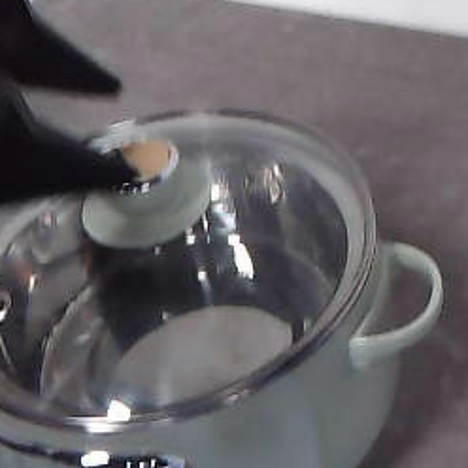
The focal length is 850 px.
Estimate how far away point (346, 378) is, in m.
0.422
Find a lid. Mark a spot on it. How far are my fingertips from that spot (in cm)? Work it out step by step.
Where the fingertips would meet: pixel (287, 329), depth: about 13.4 cm
Lid: pixel (153, 299), depth: about 56.6 cm
Ahead = object depth - fingertip depth = 56.6 - 13.4 = 43.2 cm
Right of the fingertips: about -9.0 cm
Down from the fingertips: about 6.4 cm
Total distance = sqrt(ahead^2 + right^2 + down^2) = sqrt(43.2^2 + (-9.0)^2 + 6.4^2) = 44.6 cm
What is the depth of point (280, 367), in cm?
38.9
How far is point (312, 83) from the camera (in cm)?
81.6
